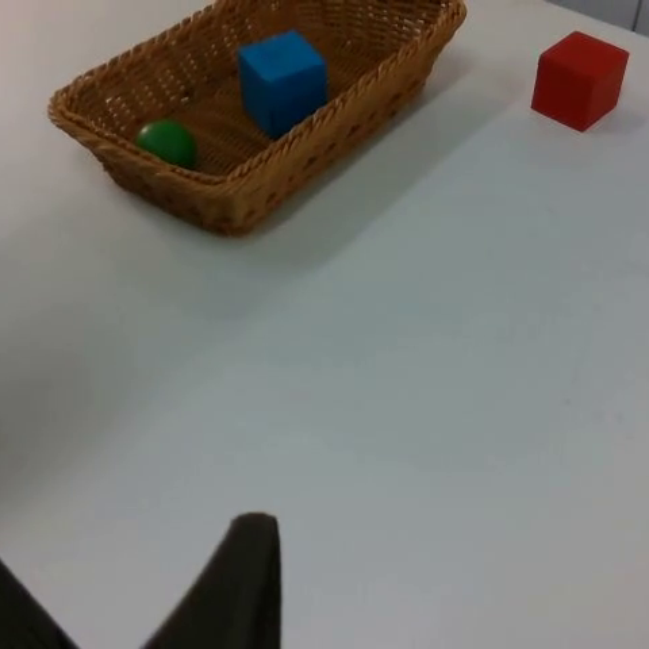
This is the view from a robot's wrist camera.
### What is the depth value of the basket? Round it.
It's roughly 22 inches from the lens.

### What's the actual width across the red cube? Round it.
Approximately 3 inches.

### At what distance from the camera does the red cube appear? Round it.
The red cube sits about 25 inches away.

